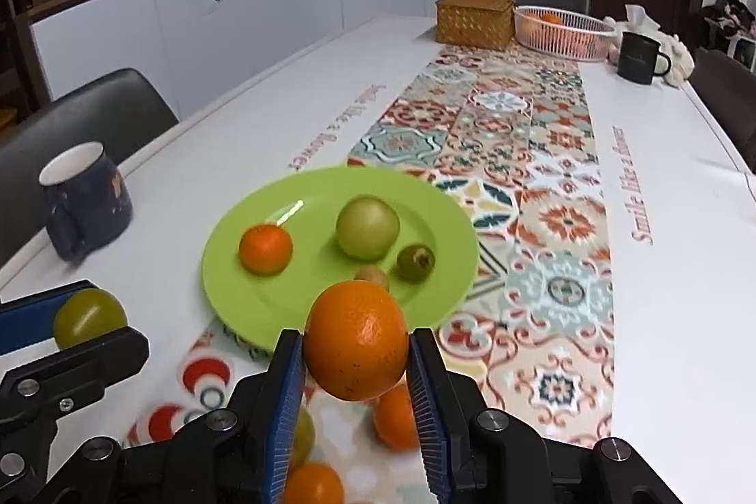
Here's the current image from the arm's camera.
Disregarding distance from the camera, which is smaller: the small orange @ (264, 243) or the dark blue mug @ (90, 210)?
The small orange
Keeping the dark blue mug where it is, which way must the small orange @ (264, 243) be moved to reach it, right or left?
Left
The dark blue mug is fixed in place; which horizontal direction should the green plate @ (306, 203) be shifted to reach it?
Left
